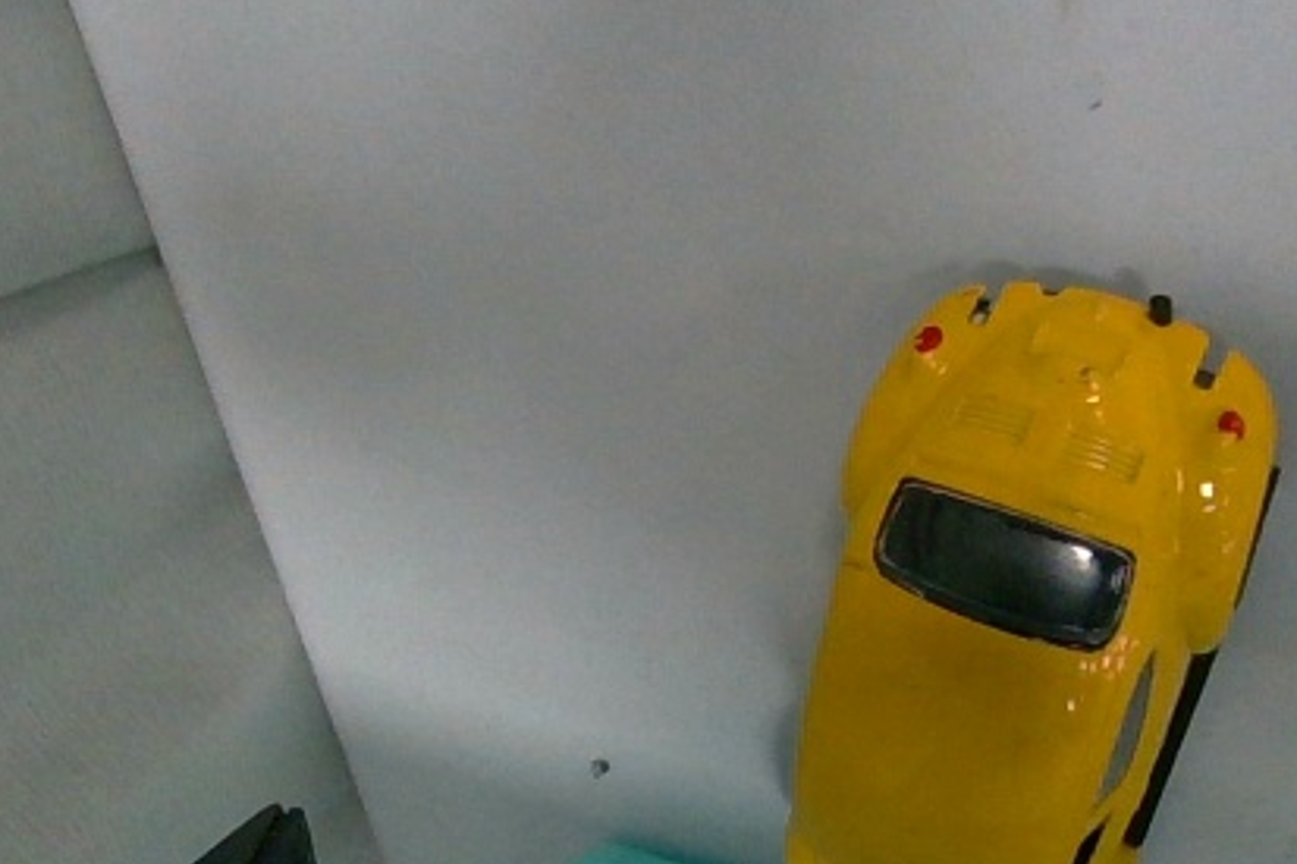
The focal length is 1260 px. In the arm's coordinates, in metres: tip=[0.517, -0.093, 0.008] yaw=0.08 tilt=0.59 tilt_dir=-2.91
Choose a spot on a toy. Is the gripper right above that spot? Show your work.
Toy: at (1066, 453)
Going straight down, the gripper lands at: (989, 570)
Error right in the picture ≈ 0.003 m
Error up in the picture ≈ 0.011 m
Picture right, in the arm's axes = (cos(yaw), sin(yaw)) = (cos(0.08), sin(0.08)) = (0.997, 0.080)
Picture up, in the arm's axes = (-sin(yaw), cos(yaw)) = (-0.080, 0.997)
Move = error right × picture right + error up × picture up = 0.003 × (0.997, 0.080) + 0.011 × (-0.080, 0.997) = (0.002, 0.011) m
Goal = tip + move = (0.517, -0.093) + (0.002, 0.011) = (0.519, -0.082) m
Length of the move = √(0.002² + 0.011²) = 0.011 m
Lined up (within 0.02 m)? 0.011 < 0.02, so yes
